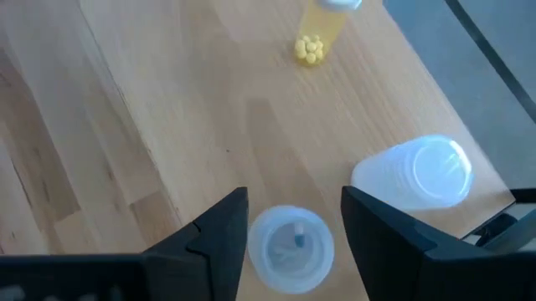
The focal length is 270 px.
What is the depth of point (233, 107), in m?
0.175
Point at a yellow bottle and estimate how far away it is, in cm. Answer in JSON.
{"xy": [327, 12], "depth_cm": 13.4}
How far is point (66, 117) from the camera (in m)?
0.308
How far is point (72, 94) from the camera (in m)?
0.315
